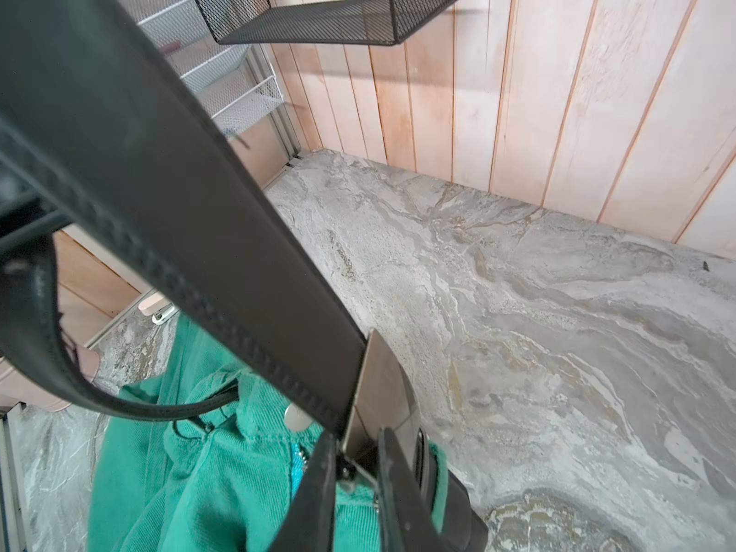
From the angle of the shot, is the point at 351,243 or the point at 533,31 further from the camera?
the point at 351,243

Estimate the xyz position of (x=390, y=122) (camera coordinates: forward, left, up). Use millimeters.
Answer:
(536, -39, 251)

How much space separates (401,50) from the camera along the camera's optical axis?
43.8cm

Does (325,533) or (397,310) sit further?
(397,310)

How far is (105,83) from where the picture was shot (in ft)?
0.191

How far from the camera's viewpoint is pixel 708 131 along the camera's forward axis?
303 millimetres

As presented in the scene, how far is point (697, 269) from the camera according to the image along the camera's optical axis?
0.346 meters

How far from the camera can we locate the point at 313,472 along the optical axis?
0.238 ft

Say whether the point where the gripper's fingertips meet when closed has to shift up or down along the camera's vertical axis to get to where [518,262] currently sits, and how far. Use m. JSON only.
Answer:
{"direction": "up", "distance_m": 0.066}

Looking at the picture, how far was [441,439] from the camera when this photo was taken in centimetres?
31.3

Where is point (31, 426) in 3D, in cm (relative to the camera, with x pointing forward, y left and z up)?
(45.2, 50.8, -21.1)

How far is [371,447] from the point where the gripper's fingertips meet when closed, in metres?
0.005

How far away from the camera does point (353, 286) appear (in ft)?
1.482

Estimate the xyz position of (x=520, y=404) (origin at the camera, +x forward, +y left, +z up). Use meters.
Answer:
(0.314, -0.151, -0.119)

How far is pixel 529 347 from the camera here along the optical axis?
13.47 inches

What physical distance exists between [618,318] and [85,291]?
0.827 meters

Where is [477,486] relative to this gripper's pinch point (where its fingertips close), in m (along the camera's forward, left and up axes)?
(0.189, -0.101, -0.128)

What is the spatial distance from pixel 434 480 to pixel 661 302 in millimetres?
396

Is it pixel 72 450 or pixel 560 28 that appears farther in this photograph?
pixel 72 450

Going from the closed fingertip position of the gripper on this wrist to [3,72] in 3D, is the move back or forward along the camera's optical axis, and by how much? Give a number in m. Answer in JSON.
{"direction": "back", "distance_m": 0.049}

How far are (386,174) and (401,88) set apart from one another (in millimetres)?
145

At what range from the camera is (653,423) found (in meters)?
0.279

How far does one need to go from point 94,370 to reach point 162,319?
0.384 ft

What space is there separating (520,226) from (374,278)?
0.713 ft

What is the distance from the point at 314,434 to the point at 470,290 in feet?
0.824

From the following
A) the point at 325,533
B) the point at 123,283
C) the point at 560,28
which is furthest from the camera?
the point at 123,283

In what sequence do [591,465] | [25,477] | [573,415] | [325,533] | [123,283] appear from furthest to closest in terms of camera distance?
[123,283] > [25,477] > [573,415] > [591,465] > [325,533]
